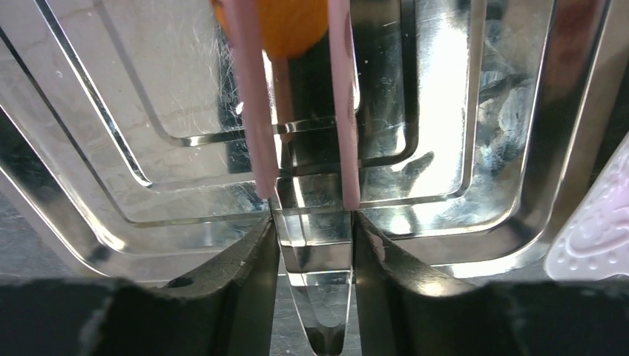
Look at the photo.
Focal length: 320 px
Q: Tell me how much farther the gripper must advance to line up with the rectangular silver metal tray at (481, 120). Report lengths in m.
A: 0.016 meters.
Q: How far do I need to slide sideways to line up with the rectangular silver metal tray at (481, 120) (m)?
A: 0.066 meters right.
